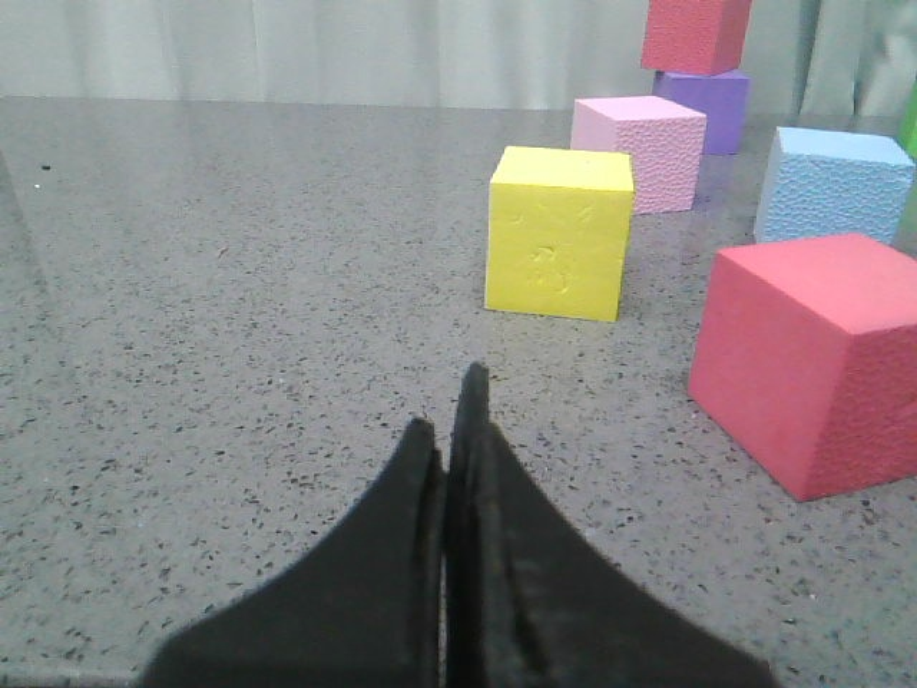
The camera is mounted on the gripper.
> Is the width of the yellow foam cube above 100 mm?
No
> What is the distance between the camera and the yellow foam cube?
Roughly 296 mm
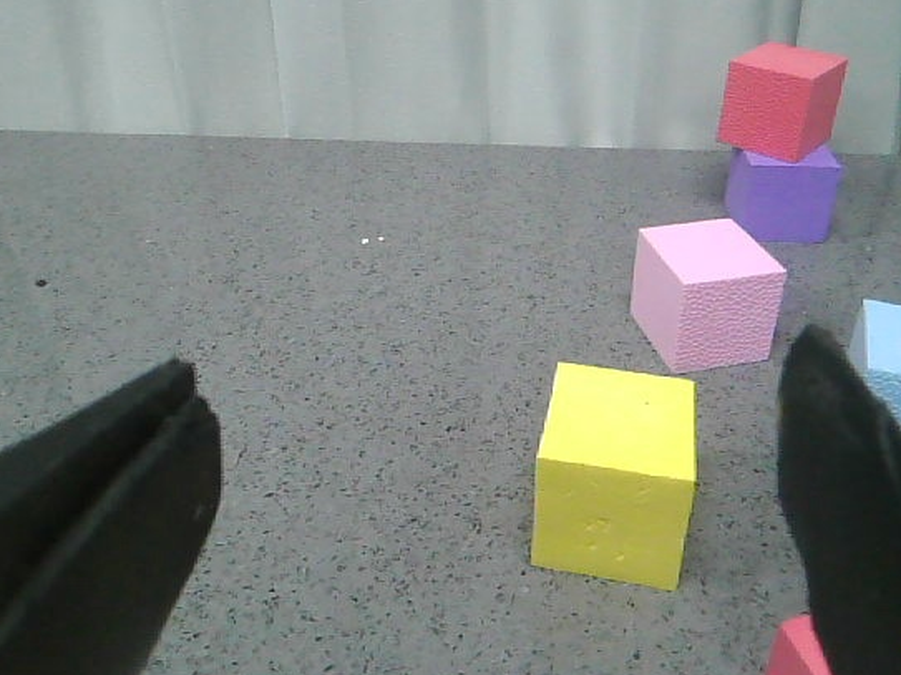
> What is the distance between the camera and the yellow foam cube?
Roughly 310 mm
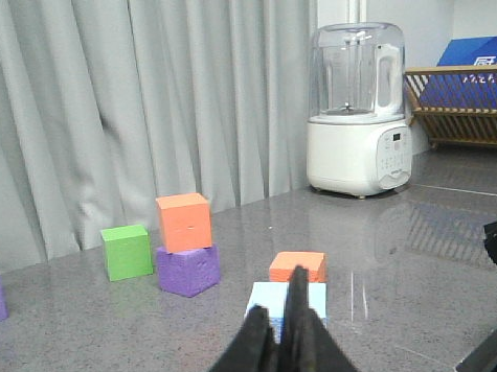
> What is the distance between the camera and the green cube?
Roughly 736 mm
